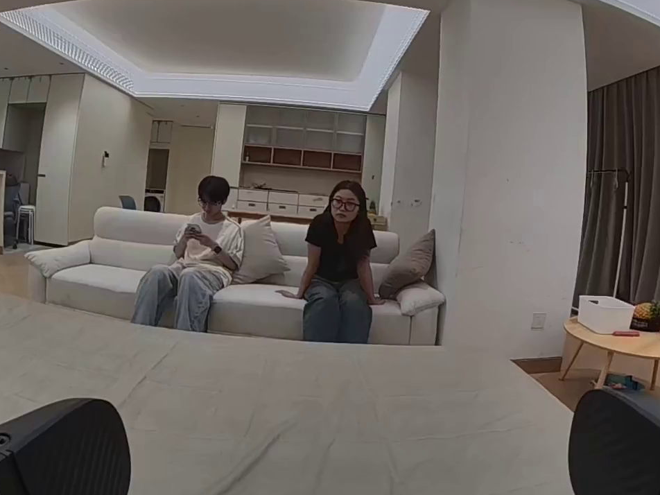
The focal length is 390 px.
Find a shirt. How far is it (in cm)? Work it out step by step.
Position in the image: (337, 265)
Edges: (321, 251), (373, 233)
Size in pixels = √((373 − 321)² + (251 − 233)²) = 55 px
True size ≈ 31.6 cm
Distance = focal length × true size ÷ size in pixels = 390 × 31.6 ÷ 55 = 224.1 cm
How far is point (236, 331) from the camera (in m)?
2.095
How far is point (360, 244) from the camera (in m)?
2.225
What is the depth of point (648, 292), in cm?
270.5
